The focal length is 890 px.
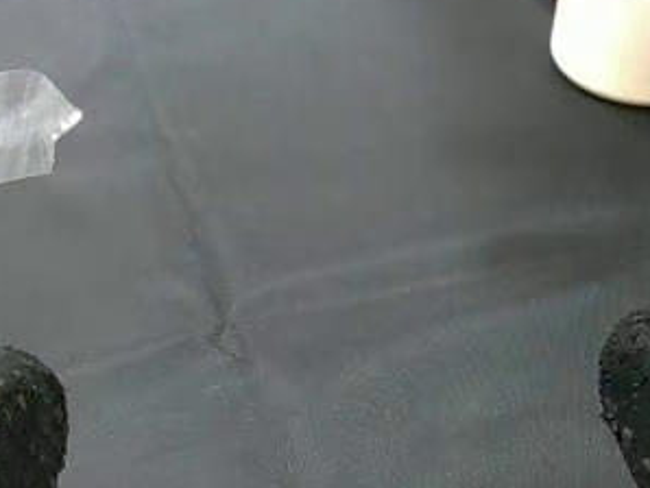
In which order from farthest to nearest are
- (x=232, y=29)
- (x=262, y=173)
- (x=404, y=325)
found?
(x=232, y=29), (x=262, y=173), (x=404, y=325)

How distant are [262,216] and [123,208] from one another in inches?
1.56

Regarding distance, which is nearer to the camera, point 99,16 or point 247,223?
point 247,223

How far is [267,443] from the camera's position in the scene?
19.3 cm

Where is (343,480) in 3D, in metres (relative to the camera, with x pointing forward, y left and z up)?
(0.187, -0.004, -0.050)

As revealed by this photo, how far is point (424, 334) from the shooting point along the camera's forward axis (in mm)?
214

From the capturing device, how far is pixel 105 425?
0.644 ft

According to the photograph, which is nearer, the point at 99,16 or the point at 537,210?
the point at 537,210

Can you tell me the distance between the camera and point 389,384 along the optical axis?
8.02 inches

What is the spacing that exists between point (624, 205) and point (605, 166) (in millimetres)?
16

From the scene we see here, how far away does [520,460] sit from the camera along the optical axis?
0.190 meters

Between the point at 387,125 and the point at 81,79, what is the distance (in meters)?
0.103

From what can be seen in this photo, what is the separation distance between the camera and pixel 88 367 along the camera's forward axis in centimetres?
20.8

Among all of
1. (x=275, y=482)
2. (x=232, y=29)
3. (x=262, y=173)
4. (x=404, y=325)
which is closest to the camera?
(x=275, y=482)

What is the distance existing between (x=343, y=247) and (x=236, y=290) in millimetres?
31

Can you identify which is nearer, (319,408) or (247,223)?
(319,408)

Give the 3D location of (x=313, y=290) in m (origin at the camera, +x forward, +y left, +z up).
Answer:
(0.224, 0.003, -0.012)

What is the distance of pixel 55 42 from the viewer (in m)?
0.306

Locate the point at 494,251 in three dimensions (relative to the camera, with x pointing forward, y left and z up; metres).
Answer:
(0.232, -0.044, -0.002)

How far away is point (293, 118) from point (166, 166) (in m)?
0.042

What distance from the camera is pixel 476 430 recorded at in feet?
0.640

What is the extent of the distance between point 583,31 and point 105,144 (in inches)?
5.67

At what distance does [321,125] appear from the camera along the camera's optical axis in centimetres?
27.0
